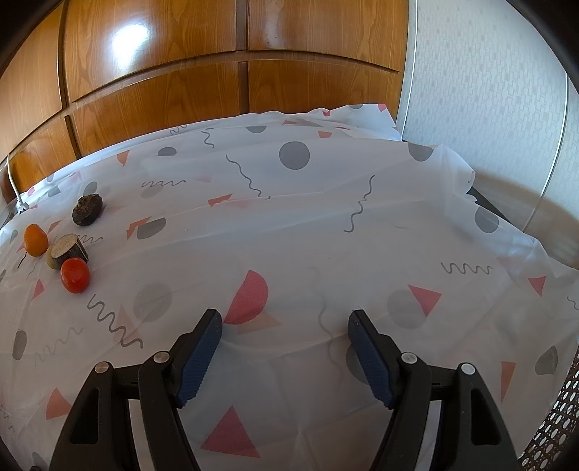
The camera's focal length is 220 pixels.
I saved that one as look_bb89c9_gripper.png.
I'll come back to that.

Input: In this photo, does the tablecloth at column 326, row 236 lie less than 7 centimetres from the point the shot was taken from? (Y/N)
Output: N
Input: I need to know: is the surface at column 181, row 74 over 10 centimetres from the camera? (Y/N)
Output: Y
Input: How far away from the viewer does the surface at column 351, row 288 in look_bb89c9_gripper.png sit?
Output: About 13.4 centimetres from the camera.
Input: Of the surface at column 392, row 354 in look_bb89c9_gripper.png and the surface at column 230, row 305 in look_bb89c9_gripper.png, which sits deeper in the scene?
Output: The surface at column 230, row 305 in look_bb89c9_gripper.png is further.
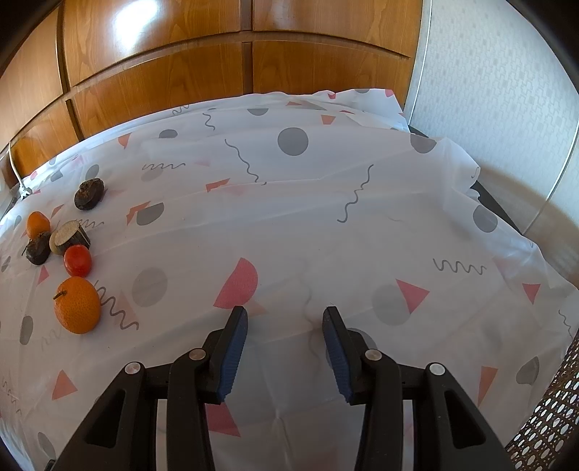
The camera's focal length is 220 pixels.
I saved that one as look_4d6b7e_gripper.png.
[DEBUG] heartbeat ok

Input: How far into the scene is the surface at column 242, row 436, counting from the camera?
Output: The camera is 8.0 centimetres from the surface at column 242, row 436.
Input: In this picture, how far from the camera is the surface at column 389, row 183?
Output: 19.7 centimetres.
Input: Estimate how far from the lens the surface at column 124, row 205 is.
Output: It's roughly 18.7 centimetres from the lens.
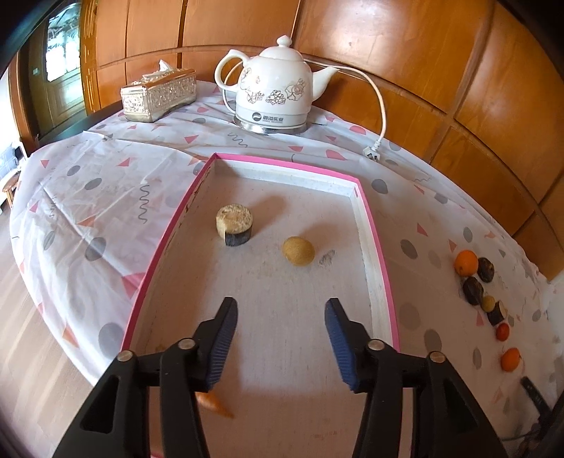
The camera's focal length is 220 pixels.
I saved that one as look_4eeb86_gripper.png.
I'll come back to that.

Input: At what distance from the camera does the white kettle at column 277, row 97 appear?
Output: The white kettle at column 277, row 97 sits about 30.1 centimetres away.
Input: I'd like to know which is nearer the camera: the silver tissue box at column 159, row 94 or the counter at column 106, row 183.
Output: That's the counter.
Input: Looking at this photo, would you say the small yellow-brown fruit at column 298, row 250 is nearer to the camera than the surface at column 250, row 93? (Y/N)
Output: Y
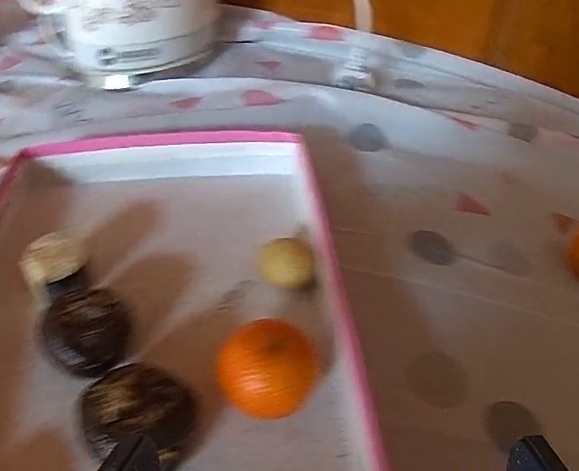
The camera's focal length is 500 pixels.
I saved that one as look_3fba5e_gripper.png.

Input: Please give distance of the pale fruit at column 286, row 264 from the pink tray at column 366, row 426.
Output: Approximately 9.4 centimetres.
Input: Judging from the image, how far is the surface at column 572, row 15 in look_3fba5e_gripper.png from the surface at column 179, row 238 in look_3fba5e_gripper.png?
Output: Roughly 44.4 centimetres.
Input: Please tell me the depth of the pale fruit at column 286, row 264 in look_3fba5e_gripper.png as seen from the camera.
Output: The depth is 23.6 centimetres.
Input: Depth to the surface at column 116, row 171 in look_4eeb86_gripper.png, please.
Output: The surface at column 116, row 171 in look_4eeb86_gripper.png sits about 24.2 centimetres away.
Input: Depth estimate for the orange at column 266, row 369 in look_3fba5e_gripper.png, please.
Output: Roughly 17.5 centimetres from the viewpoint.
